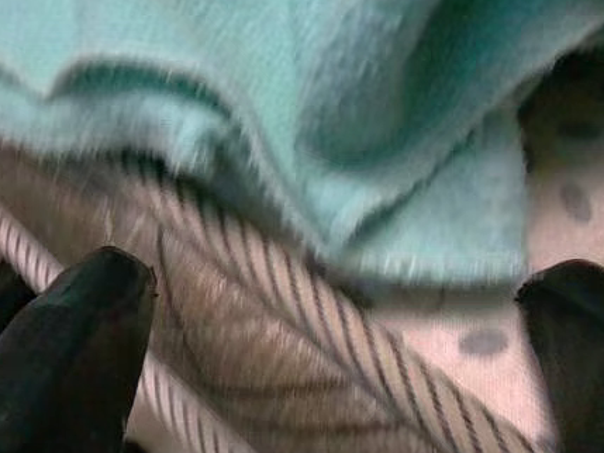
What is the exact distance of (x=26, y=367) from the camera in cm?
6.0

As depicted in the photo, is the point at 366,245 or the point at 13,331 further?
the point at 366,245

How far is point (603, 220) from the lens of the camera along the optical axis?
0.104 m

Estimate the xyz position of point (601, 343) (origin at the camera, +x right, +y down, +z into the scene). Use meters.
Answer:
(0.041, 0.016, 0.076)

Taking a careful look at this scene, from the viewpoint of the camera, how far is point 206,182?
0.364 ft

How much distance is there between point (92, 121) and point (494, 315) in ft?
0.276

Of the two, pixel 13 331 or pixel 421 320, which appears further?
pixel 421 320

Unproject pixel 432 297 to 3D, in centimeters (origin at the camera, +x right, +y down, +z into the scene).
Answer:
(2.4, 1.3, 10.2)

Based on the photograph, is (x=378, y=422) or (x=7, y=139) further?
(x=7, y=139)

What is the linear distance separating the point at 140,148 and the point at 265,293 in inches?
1.50

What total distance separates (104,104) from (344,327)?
0.207 ft

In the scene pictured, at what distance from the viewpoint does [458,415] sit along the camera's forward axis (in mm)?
91

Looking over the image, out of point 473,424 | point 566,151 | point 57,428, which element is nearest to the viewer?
point 57,428

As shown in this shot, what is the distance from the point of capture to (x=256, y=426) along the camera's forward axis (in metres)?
0.113

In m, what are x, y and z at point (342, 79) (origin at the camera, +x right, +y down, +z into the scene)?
(0.006, -0.021, 0.081)

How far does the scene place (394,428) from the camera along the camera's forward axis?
3.71 inches

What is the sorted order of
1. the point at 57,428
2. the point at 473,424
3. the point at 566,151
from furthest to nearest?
the point at 566,151
the point at 473,424
the point at 57,428

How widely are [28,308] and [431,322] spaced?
6.5cm

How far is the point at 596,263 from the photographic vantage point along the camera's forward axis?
101mm

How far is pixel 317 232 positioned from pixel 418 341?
0.026 metres

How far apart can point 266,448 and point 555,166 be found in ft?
0.263

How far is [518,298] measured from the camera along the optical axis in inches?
3.97

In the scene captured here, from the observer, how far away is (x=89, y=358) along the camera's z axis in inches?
2.64
